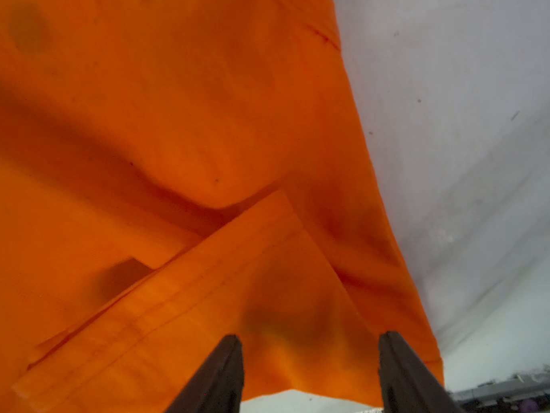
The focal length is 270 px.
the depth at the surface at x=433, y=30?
96 millimeters
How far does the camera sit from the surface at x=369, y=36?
102 millimeters
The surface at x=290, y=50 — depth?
104 millimeters
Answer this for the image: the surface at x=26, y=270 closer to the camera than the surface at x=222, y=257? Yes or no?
no
